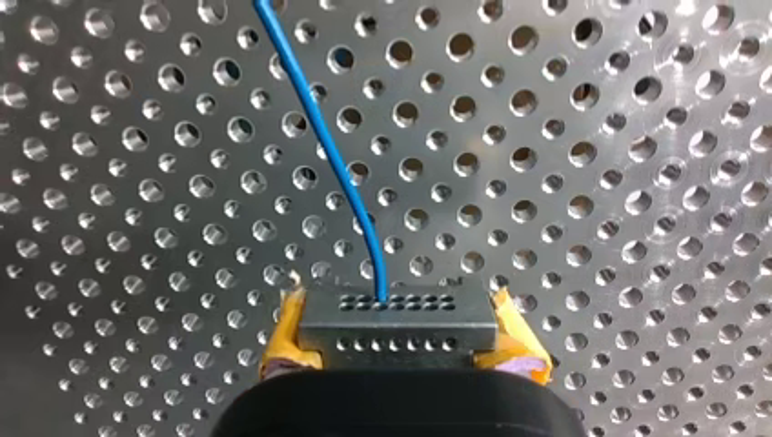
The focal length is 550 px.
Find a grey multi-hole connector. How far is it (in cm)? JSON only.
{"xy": [419, 332], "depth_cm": 11.3}
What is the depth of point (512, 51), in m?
0.181
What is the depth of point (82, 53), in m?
0.192
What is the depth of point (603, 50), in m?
0.179
